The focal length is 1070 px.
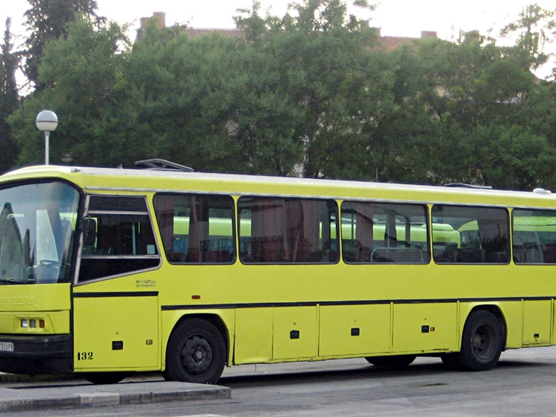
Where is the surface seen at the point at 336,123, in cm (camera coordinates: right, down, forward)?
(243, -355, 4466)

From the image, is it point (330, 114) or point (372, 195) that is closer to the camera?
point (372, 195)

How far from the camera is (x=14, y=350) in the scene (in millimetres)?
12520

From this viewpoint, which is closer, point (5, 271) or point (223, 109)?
point (5, 271)

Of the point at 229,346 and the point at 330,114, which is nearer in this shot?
the point at 229,346

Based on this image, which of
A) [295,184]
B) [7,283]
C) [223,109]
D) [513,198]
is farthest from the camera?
[223,109]

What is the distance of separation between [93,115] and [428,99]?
14.4 meters

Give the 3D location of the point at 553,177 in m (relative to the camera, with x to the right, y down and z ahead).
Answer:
(11.59, -1.29, 45.15)

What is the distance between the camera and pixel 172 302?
13.5 meters

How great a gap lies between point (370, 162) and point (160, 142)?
885 centimetres

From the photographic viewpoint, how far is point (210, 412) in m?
11.3

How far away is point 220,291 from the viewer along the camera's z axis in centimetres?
1405

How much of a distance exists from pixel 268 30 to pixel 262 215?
31.5 metres

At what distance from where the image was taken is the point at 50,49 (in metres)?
45.7

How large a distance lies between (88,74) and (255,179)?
99.1 feet

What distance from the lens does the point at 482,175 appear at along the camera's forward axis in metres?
46.5

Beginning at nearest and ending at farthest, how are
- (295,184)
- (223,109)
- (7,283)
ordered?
(7,283), (295,184), (223,109)

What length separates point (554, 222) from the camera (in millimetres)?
19031

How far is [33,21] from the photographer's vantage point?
64.2 metres

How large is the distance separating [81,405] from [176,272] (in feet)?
9.15

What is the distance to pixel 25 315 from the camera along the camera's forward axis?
12.5m

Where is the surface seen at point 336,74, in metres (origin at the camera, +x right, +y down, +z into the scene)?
(2.39, -5.41, 43.33)

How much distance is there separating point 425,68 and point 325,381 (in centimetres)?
3185
